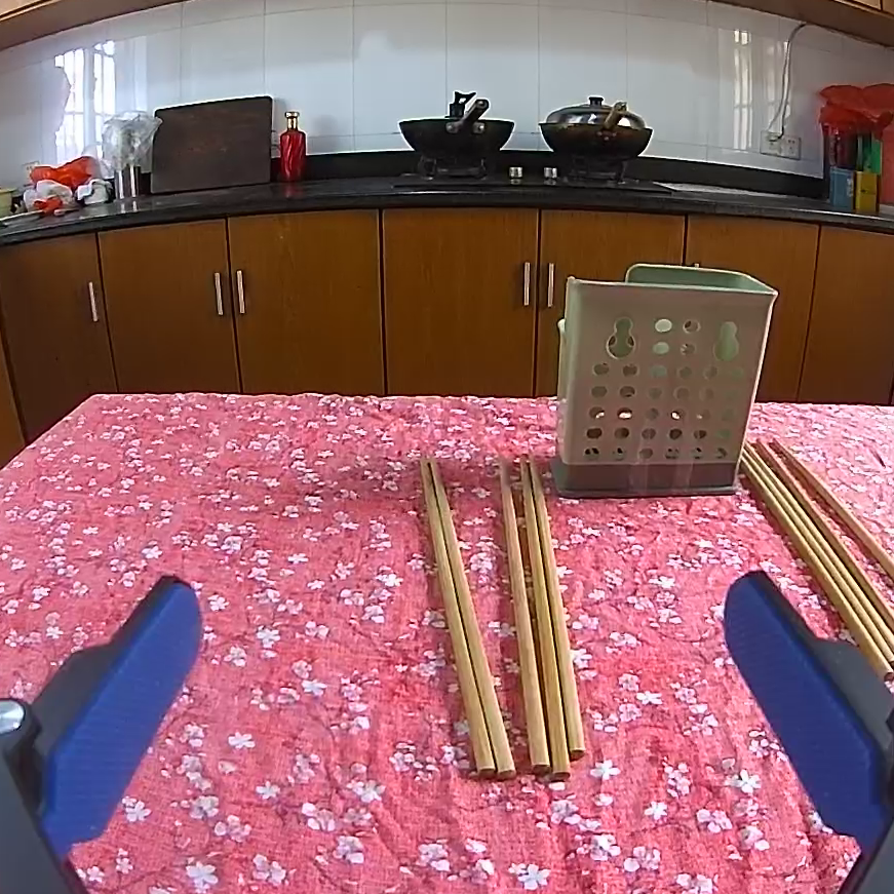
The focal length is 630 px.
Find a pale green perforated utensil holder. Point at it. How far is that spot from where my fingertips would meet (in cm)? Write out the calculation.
Where the fingertips would meet: pixel (465, 572), depth ≈ 13.1 cm
Pale green perforated utensil holder: pixel (659, 386), depth ≈ 38.2 cm
Ahead = object depth - fingertip depth = 38.2 - 13.1 = 25.1 cm
Right of the fingertips ≈ 12.1 cm
Down from the fingertips ≈ -4.8 cm
Distance = sqrt(ahead^2 + right^2 + down^2) = sqrt(25.1^2 + 12.1^2 + (-4.8)^2) = 28.3 cm
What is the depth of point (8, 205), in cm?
172.1
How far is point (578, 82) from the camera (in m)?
1.86
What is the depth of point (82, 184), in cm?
178.6
